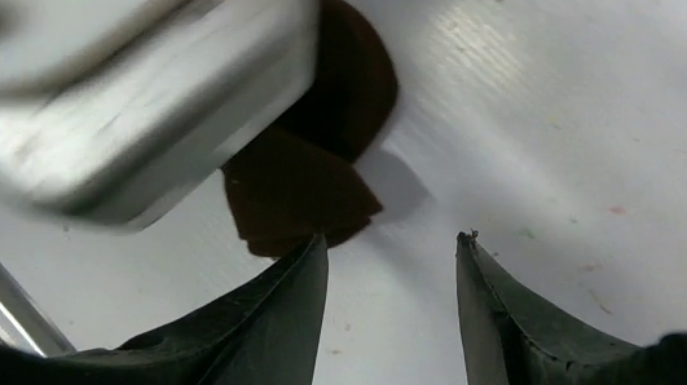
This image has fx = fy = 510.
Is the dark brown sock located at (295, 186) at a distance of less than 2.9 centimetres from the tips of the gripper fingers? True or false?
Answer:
False.
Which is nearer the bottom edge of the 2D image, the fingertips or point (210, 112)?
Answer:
The fingertips.
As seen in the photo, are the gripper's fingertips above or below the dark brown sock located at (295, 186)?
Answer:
Below.
